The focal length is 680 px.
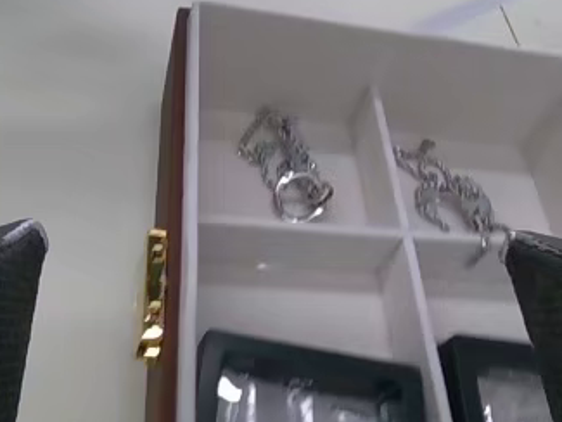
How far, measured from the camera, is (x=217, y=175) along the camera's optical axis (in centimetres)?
26.1

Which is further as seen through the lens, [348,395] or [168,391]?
[348,395]

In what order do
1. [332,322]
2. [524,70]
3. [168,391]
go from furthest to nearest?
[524,70] > [332,322] > [168,391]

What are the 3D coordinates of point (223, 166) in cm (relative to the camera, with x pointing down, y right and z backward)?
(-1.7, -2.3, -26.4)

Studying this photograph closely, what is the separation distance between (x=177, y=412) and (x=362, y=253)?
101 millimetres

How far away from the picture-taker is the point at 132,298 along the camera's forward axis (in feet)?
0.755

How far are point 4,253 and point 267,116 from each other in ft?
0.664

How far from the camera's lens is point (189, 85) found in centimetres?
21.8

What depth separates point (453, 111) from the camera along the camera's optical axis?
0.286 metres

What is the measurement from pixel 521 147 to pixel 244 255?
0.143 metres

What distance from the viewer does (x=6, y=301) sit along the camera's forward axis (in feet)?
0.269

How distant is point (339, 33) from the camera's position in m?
0.256

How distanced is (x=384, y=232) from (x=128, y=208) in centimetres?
9.4

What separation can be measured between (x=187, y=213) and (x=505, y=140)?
6.64 inches

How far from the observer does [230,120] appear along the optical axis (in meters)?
0.277

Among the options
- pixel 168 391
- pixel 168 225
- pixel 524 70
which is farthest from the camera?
pixel 524 70

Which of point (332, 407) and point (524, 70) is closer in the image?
point (332, 407)

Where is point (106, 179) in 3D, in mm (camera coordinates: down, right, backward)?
(-12, -67, -254)

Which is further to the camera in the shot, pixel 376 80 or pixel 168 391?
pixel 376 80

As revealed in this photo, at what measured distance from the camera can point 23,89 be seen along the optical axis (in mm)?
267

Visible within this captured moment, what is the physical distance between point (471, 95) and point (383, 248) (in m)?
0.086

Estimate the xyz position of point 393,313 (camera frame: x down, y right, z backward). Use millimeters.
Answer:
(36, 38, -240)

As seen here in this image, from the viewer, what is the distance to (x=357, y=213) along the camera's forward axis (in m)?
0.267
